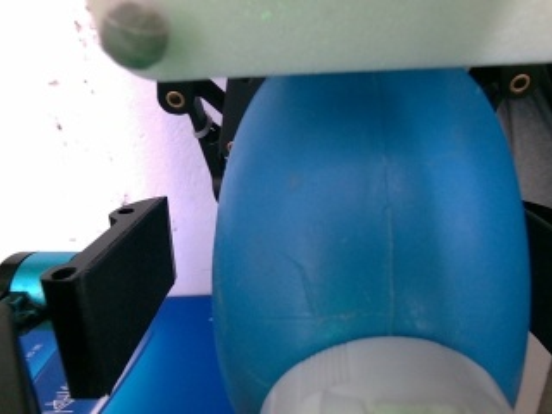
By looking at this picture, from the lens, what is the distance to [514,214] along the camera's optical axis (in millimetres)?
59

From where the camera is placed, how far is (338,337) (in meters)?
0.055

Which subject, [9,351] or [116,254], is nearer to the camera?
[9,351]

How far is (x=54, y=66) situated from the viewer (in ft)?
0.906

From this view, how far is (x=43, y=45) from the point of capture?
0.891 feet

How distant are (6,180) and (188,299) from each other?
17.3 cm

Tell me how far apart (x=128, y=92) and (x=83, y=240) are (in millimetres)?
132

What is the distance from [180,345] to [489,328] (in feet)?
0.835

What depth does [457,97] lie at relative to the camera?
60mm

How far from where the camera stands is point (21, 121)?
29.1cm

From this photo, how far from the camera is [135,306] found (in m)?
0.087

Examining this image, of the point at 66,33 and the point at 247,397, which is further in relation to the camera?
the point at 66,33

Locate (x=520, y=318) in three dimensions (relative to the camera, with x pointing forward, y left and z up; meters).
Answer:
(0.059, -0.040, -0.018)

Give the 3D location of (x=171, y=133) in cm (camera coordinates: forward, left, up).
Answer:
(28.8, 7.9, 5.5)

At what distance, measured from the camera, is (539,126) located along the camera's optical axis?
0.356 meters

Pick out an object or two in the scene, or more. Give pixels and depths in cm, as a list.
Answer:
- bottle (371,233): 5.5 cm

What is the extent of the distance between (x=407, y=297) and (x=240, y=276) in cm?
2.6
